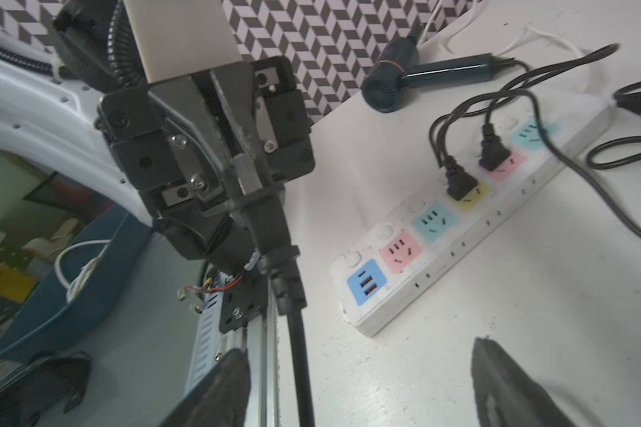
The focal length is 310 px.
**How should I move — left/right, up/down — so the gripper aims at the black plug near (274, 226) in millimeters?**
left 27 mm, up 28 mm

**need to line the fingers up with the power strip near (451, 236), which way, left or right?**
right

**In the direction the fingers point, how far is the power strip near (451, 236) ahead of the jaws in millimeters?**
168 mm

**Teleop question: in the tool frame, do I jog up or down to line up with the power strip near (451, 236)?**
down

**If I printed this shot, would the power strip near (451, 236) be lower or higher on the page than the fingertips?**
higher

